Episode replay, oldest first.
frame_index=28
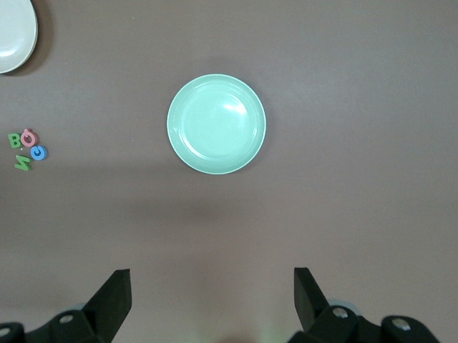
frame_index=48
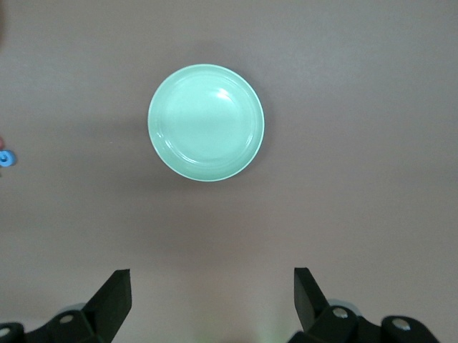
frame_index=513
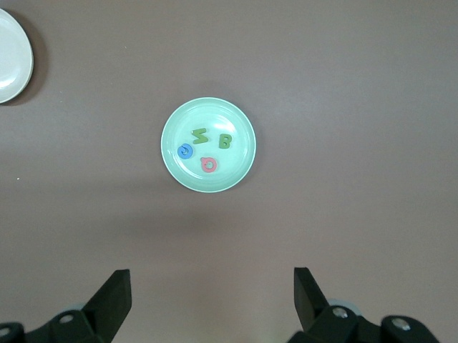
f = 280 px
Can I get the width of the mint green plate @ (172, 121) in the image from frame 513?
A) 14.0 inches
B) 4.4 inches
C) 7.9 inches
C
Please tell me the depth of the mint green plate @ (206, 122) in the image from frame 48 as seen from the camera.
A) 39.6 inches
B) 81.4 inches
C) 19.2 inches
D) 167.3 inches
C
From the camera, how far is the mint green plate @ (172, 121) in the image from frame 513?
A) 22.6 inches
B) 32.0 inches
A
